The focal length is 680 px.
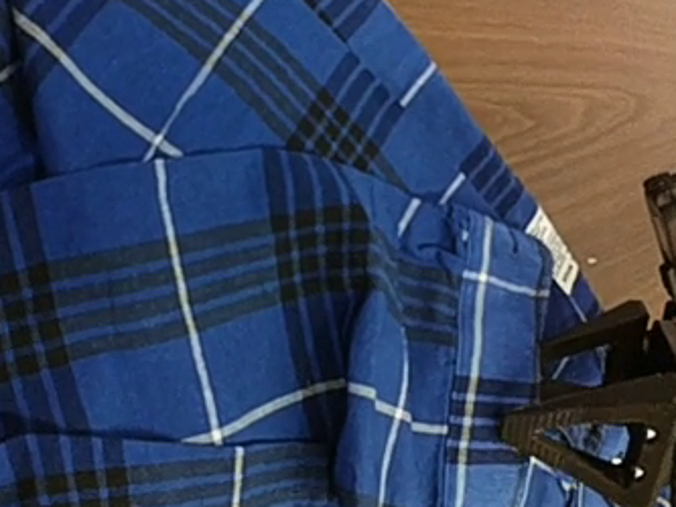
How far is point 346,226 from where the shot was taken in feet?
0.856

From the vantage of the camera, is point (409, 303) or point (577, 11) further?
point (577, 11)

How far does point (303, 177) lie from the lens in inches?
10.24

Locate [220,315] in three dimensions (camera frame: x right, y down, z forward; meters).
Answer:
(-0.040, 0.021, 0.232)

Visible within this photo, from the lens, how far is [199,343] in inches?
8.86

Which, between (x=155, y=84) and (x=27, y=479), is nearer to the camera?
(x=27, y=479)

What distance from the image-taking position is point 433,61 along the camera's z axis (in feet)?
1.100

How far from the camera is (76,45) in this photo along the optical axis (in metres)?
0.209

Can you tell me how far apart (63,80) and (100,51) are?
20 millimetres

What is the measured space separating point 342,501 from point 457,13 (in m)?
0.255

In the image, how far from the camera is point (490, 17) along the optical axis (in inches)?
14.51

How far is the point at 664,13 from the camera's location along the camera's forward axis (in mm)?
525

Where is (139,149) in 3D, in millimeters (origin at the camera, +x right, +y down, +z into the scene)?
(-66, -34, 219)

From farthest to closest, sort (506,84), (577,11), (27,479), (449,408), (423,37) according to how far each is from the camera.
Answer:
(577,11), (506,84), (423,37), (449,408), (27,479)

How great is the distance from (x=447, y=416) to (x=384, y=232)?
8.4cm

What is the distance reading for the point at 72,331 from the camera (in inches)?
8.10

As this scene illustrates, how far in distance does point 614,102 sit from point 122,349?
37.6cm

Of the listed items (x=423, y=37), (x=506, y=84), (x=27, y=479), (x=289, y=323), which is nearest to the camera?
(x=27, y=479)

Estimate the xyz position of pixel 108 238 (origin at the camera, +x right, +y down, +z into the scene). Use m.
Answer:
(-0.072, -0.004, 0.207)

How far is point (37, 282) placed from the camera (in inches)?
7.96

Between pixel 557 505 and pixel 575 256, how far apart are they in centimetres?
14.7

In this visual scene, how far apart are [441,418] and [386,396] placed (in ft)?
0.131

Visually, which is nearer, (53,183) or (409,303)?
(53,183)
